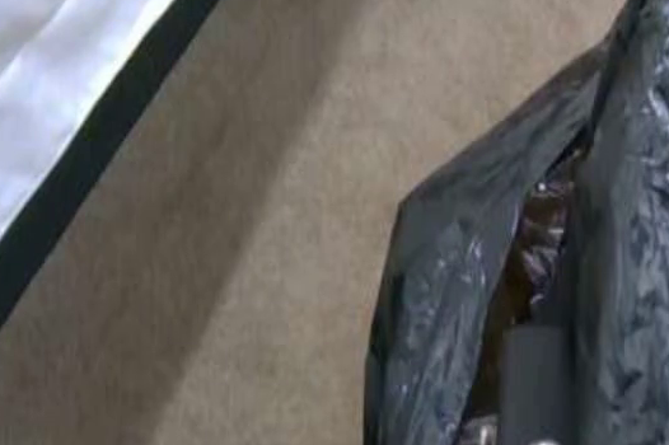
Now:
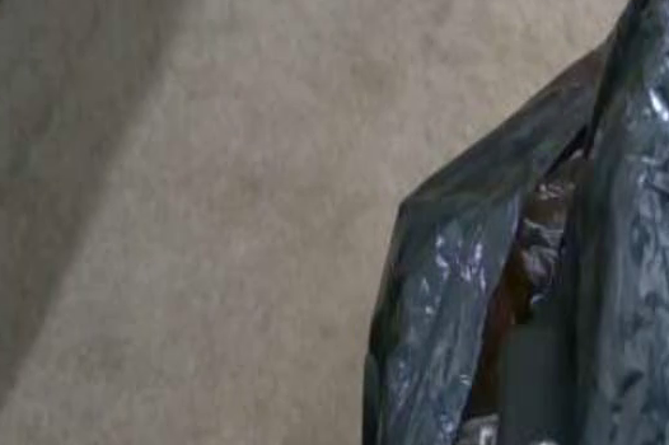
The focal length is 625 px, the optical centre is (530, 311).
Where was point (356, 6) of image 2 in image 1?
[495, 55]
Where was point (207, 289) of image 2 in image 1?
[352, 309]
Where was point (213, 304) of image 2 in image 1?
[356, 324]
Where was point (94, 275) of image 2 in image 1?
[254, 283]
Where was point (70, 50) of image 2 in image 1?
[244, 72]
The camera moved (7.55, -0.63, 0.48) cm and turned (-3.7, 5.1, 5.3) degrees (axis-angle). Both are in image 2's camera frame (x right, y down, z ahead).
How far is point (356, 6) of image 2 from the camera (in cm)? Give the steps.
In image 1: (495, 55)
Lens distortion: small, but non-square pixels can throw off triangulation
Estimated depth ≈ 77.7 cm
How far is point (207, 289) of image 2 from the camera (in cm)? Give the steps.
In image 1: (352, 309)
Lens distortion: small
With the camera's turn undone = (352, 309) rotated by (3.7, -5.1, -5.3) degrees = (289, 288)
Disparity in x = 289 − 207 = 82 px
Pixels from centre = 289 − 530 = -241 px
Depth = (focal length × move right − pixels from centre × move ahead) / disparity = (625 × 7.55 − (-241) × 0.48) / 82 = (4718.75 − (-115.68)) / 82 = 4834.43 / 82 = 59.0 cm
